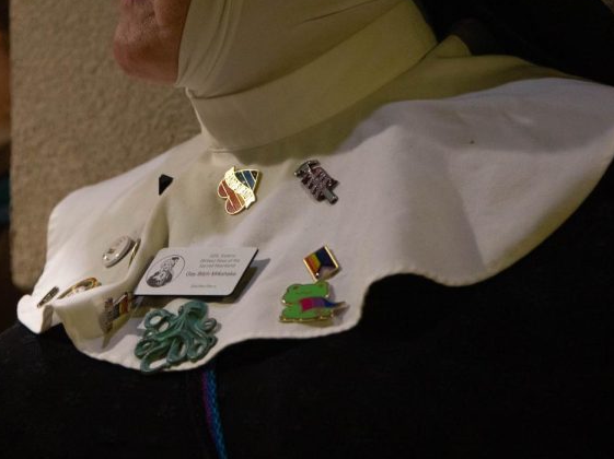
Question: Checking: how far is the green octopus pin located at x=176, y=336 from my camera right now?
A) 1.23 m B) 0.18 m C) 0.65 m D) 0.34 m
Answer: A

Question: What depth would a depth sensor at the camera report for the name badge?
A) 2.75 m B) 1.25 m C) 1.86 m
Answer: B

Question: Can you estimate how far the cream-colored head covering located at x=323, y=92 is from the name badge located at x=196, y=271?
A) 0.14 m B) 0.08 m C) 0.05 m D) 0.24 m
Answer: A

